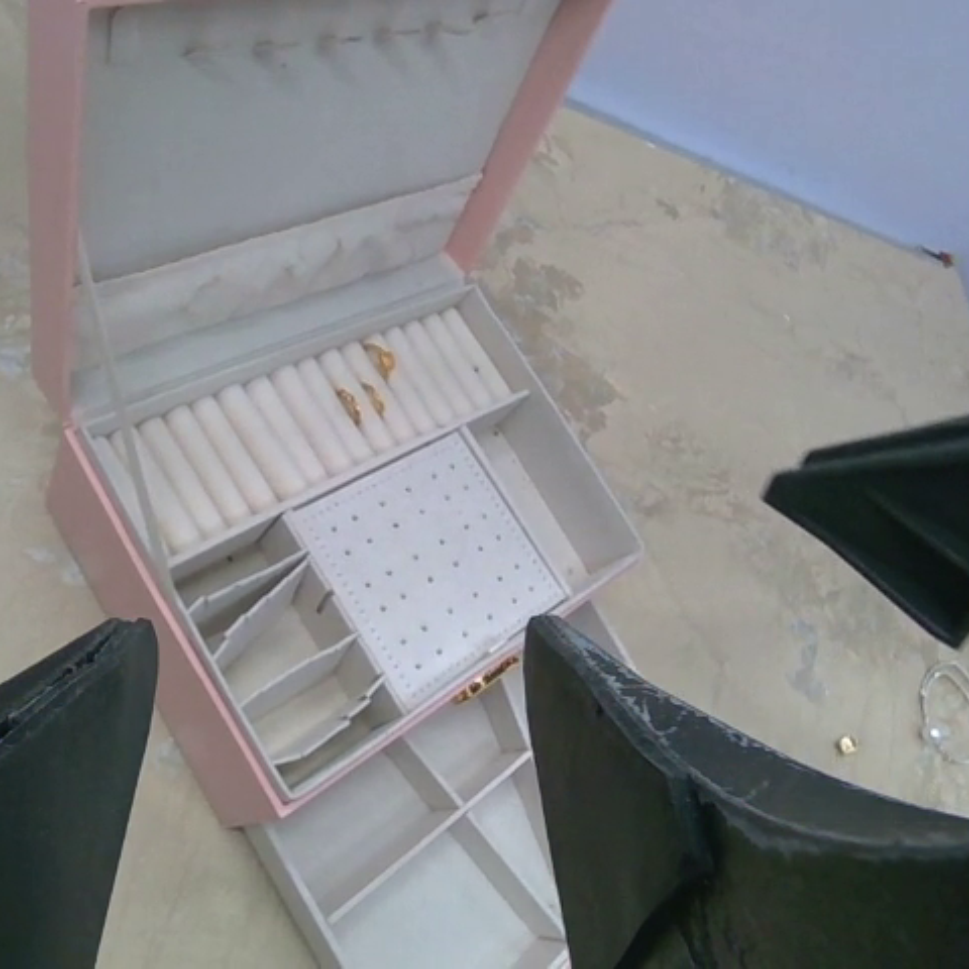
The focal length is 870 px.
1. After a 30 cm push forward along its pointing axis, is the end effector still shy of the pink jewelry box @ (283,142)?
no
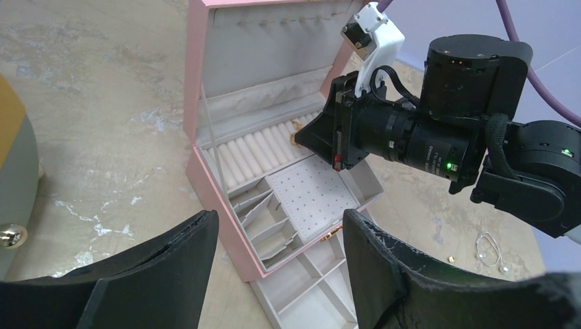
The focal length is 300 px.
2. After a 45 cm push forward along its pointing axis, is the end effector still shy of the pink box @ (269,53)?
no
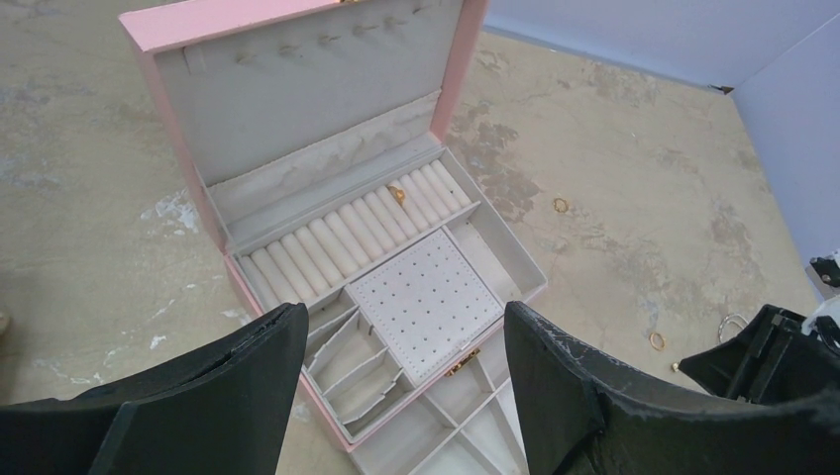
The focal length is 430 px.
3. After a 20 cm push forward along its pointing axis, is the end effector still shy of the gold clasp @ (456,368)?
no
